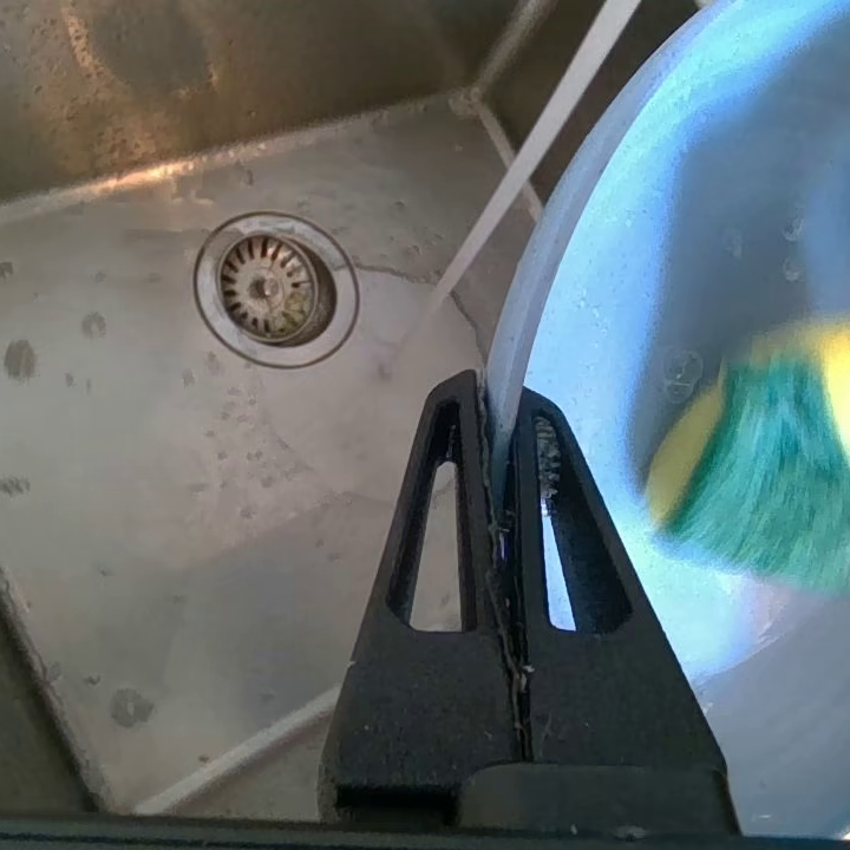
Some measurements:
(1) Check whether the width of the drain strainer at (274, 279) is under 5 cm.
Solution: No
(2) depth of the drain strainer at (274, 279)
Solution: 54.6 cm
